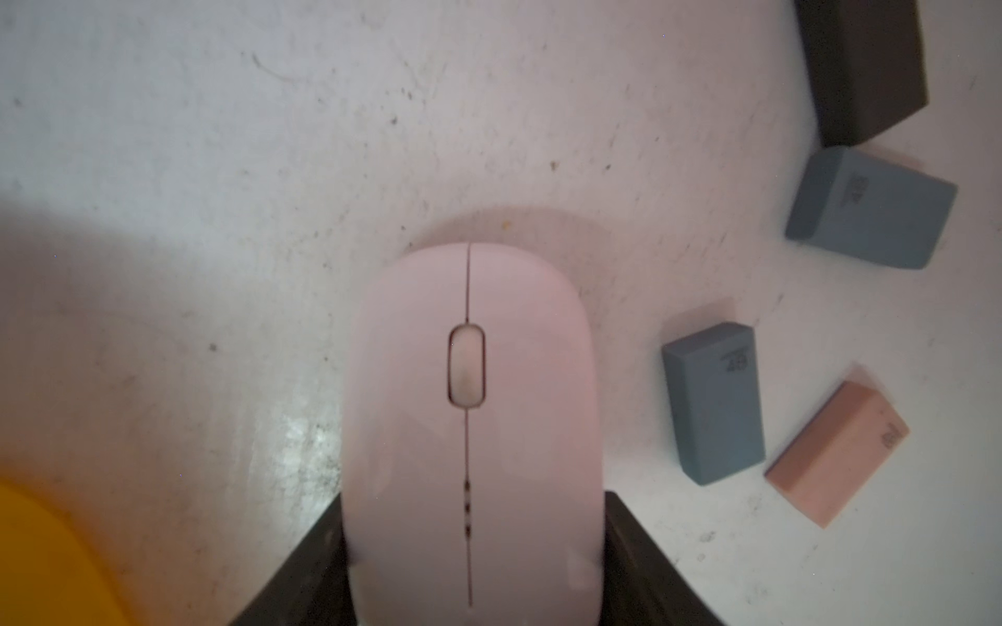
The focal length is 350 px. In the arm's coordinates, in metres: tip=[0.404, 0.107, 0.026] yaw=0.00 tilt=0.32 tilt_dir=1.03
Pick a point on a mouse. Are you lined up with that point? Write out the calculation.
Mouse: pixel (454, 379)
Going straight down, the gripper lands at: (483, 473)
Error right in the picture ≈ -0.011 m
Error up in the picture ≈ 0.040 m
Picture right, in the arm's axes = (cos(yaw), sin(yaw)) = (cos(0.00), sin(0.00)) = (1.000, 0.000)
Picture up, in the arm's axes = (-sin(yaw), cos(yaw)) = (0.000, 1.000)
Move = error right × picture right + error up × picture up = -0.011 × (1.000, 0.000) + 0.040 × (0.000, 1.000) = (-0.011, 0.040) m
Target = tip + move = (0.404, 0.107) + (-0.011, 0.040) = (0.393, 0.147) m
Distance to move = √((-0.011)² + 0.040²) = 0.041 m
Lined up (within 0.02 m)? 0.041 ≥ 0.02, so no
